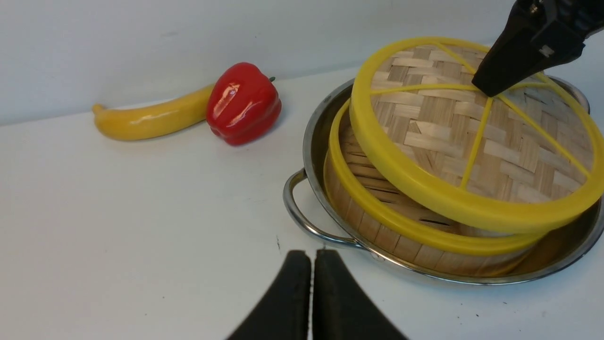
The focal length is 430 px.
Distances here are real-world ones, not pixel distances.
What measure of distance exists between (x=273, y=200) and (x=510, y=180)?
232mm

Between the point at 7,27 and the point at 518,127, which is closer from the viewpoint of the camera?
the point at 518,127

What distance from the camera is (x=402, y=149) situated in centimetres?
33.4

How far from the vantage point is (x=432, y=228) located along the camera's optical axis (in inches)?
13.07

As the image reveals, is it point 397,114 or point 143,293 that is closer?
point 397,114

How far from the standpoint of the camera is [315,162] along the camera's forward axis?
404 millimetres

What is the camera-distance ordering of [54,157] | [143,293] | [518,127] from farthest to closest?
[54,157]
[143,293]
[518,127]

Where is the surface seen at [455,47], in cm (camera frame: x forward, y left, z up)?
(40.7, -14.4, 12.1)

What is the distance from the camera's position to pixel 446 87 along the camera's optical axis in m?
0.374

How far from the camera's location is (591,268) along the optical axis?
0.407 metres

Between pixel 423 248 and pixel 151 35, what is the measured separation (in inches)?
15.34

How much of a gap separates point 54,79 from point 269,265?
13.70 inches

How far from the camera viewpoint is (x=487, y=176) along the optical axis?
32.3 centimetres

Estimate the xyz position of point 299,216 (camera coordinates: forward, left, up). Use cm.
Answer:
(34.5, 0.4, -3.3)

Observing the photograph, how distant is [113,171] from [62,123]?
4.60 inches

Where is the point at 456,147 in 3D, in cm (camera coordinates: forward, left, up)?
(33.8, -12.0, 2.2)

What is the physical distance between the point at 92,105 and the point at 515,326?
0.537 m

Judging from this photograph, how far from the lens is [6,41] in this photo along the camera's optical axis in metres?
0.462

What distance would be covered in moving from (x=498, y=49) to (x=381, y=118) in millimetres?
99

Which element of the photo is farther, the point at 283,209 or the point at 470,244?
the point at 283,209

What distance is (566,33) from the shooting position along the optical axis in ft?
0.904

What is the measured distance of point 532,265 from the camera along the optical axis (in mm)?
350

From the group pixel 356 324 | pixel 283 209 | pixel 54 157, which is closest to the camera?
pixel 356 324
